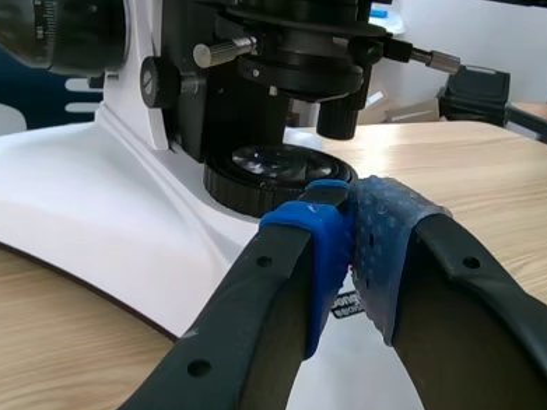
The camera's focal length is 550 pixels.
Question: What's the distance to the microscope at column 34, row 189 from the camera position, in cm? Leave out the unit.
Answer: 26.6

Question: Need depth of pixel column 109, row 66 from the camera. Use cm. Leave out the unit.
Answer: 28.1

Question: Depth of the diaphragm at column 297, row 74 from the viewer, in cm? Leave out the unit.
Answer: 19.1

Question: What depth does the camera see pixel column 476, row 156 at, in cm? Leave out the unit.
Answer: 59.2

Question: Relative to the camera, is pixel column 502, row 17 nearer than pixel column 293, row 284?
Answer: no

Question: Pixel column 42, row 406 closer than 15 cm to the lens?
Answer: no

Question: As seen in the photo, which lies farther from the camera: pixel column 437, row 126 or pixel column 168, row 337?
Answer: pixel column 437, row 126

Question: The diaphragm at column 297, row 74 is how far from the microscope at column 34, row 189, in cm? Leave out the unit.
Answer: 14.7

